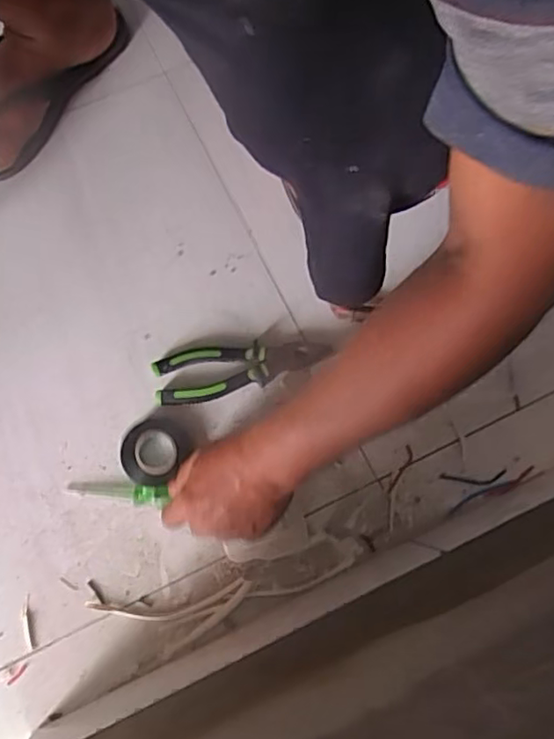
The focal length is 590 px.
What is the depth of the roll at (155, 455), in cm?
57.5
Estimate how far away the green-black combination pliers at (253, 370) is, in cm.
59.1
